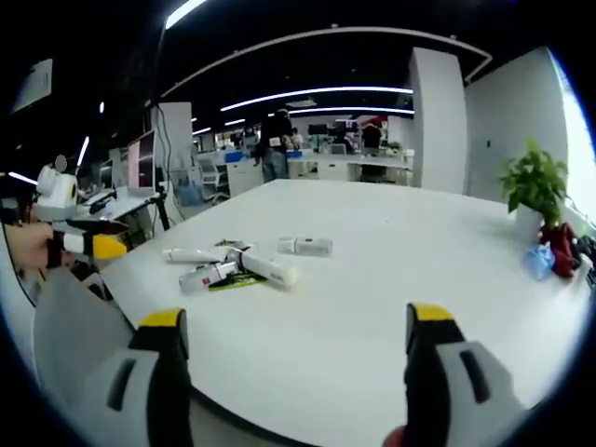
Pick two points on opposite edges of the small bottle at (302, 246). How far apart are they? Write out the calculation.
True size ≈ 12.2 cm
Edges: (278, 245), (331, 248)
Size in the image = √((331 − 278)² + (248 − 245)²) = 53 px
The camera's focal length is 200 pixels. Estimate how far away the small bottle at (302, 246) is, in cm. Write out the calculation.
Distance = focal length × true size ÷ size in the image = 200 × 12.2 ÷ 53 = 46.0 cm
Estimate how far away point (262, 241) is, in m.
0.50
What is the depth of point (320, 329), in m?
0.24
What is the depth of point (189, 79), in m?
2.57
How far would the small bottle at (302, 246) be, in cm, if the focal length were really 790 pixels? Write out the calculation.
Distance = focal length × true size ÷ size in the image = 790 × 12.2 ÷ 53 = 181.8 cm
